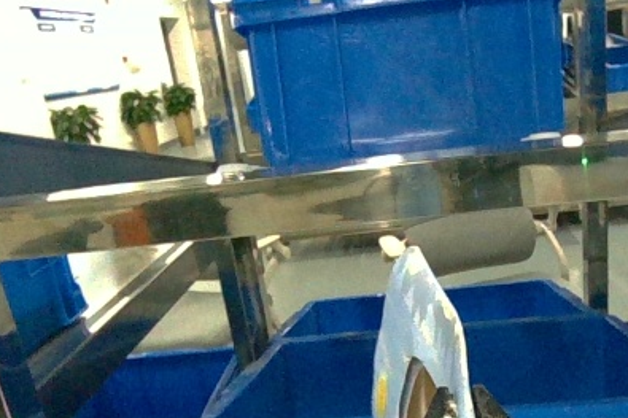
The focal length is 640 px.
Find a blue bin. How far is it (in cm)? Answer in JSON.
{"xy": [342, 94], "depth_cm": 68.5}
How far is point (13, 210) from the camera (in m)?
0.43
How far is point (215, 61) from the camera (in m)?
1.05
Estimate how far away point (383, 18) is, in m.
0.67
